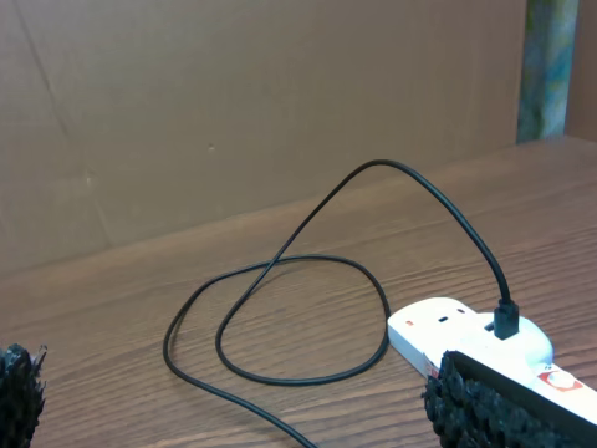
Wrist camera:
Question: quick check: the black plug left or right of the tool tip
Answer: right

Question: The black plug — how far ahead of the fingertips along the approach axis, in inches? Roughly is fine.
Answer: ~5 inches

